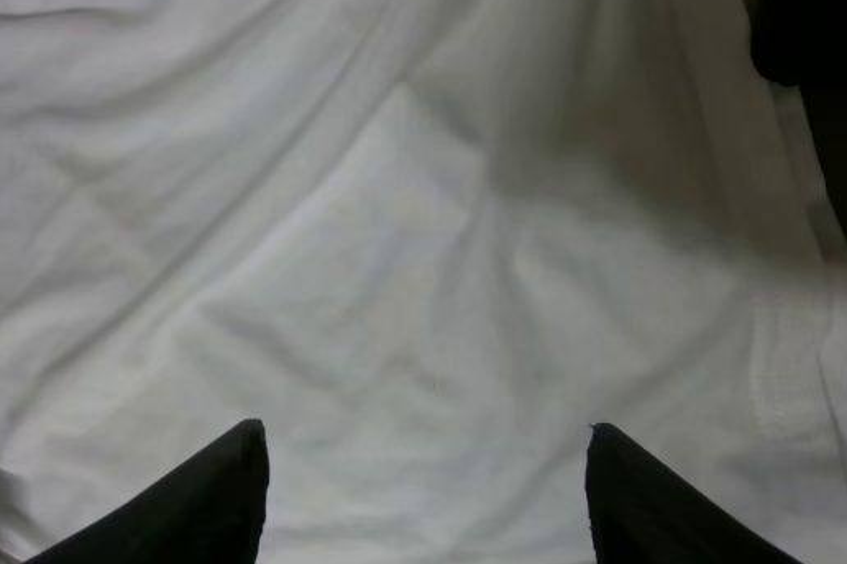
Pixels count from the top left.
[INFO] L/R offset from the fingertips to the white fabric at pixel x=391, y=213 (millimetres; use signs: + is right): -15
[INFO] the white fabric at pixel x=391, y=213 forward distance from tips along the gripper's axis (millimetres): 128
